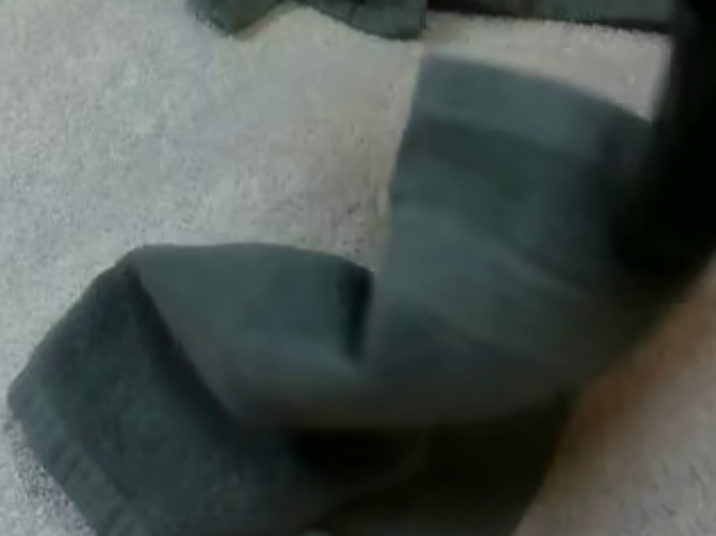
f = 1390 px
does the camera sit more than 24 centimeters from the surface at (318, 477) yep
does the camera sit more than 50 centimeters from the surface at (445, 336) nope
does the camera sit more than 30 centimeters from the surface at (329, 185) yep
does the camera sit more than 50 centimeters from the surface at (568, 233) nope
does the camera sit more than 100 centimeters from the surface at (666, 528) nope
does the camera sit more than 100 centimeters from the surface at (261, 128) nope
